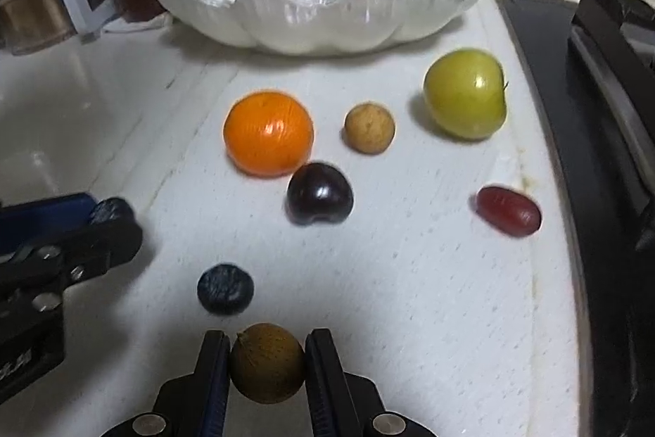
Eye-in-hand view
<question>Sweeping the gripper from the image's right edge toward its left edge, which object does it meet first, the green fruit at pixel [465, 98] or the dark round plum-like fruit at pixel [226, 288]?</question>
<answer>the green fruit</answer>
<question>If the dark round plum-like fruit at pixel [226, 288] is going to bump into the green fruit at pixel [465, 98] by moving sideways, it has to move which way in the picture, right or left?</question>
<answer>right</answer>
<question>If a camera held a short fixed distance away must tile images to capture a whole object, which of the dark round plum-like fruit at pixel [226, 288] or the green fruit at pixel [465, 98] would need more tiles?</question>
<answer>the green fruit</answer>
